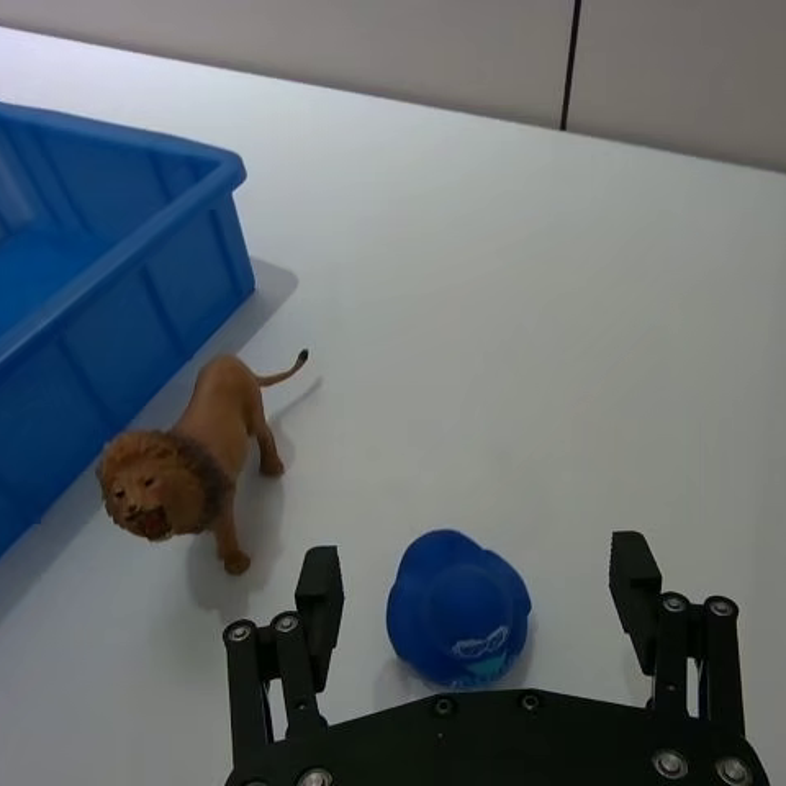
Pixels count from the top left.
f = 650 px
With the gripper opened to 0.81 inches, will the blue round toy fit between the fingers?
(A) Yes (B) No
=> B
I'd like the distance from the camera to the blue round toy.
(A) 3 inches (B) 7 inches (C) 2 inches (D) 16 inches
=> B
